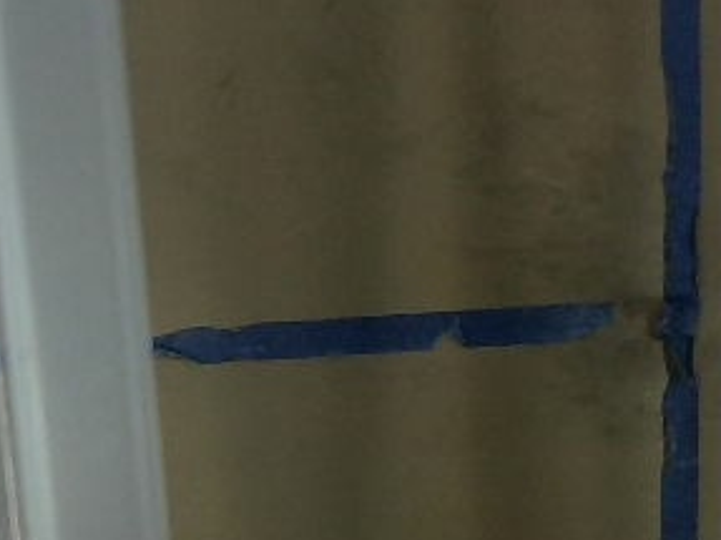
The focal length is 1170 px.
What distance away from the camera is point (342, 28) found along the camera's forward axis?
30.1 cm

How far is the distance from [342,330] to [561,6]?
3.86 inches

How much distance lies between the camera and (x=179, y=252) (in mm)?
305

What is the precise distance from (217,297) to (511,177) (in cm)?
8.2

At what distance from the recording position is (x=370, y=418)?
1.018 ft

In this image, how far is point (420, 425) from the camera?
0.31 meters

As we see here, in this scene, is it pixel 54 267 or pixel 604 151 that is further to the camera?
pixel 604 151

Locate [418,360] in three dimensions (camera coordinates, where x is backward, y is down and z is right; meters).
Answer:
(-0.309, 0.024, 0.015)

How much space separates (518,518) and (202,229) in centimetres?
11.5

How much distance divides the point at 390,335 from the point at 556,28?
8.8 cm

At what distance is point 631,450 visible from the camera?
0.31 meters

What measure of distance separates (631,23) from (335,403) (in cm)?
12.2

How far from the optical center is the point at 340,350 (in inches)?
12.14

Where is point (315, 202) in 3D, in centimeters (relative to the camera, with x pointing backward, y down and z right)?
(-30.5, -1.7, -1.2)

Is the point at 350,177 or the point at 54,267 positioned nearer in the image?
the point at 54,267

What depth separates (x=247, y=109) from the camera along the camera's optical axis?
302mm

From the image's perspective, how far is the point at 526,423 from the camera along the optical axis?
312 mm

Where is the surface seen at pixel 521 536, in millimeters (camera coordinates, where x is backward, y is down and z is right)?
(-314, 73, 44)

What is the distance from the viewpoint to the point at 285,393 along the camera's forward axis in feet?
1.01

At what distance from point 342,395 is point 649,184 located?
9.6 centimetres
